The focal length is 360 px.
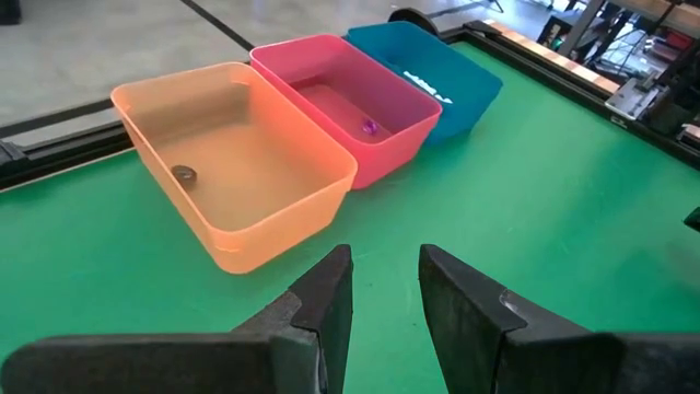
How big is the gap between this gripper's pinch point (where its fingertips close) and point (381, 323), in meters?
0.182

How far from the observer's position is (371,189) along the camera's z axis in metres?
0.372

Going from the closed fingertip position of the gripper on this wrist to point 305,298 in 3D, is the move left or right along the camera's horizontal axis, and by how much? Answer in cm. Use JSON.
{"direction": "left", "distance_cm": 2.0}

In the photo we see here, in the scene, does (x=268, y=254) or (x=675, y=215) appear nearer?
(x=268, y=254)

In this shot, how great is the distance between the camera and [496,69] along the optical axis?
0.661m

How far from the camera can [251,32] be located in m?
2.241

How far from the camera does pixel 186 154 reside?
35.0 centimetres

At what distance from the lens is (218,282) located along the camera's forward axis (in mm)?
270

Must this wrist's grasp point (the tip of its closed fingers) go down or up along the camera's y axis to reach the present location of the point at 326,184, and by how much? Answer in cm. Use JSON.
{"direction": "up", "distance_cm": 3.3}

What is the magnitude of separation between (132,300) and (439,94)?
0.456 m

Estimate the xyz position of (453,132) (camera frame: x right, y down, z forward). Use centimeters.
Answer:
(13.1, -8.8, 46.4)

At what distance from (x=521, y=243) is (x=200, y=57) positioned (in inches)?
78.10

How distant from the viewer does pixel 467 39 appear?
72.8cm

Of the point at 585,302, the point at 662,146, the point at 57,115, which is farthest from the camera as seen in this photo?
the point at 57,115

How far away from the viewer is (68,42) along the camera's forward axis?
5.677 ft

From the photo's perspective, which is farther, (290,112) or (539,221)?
(539,221)

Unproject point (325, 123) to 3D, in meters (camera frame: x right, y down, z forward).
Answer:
(-0.026, -0.071, 0.330)

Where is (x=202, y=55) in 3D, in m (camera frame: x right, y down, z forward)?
(-0.808, -0.779, 1.897)

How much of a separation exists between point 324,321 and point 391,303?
23.6 centimetres

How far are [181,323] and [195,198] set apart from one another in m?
0.115

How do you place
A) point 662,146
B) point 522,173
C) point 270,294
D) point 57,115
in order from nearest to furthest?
point 270,294 < point 522,173 < point 662,146 < point 57,115

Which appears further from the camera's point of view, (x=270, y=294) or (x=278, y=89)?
(x=278, y=89)

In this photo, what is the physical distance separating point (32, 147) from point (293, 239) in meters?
0.245

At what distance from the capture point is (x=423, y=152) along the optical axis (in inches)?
17.19

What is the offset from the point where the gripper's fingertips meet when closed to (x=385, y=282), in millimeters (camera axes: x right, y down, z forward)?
(17, 51, 190)

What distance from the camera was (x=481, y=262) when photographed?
336 mm

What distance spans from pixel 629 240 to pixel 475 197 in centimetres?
18.4
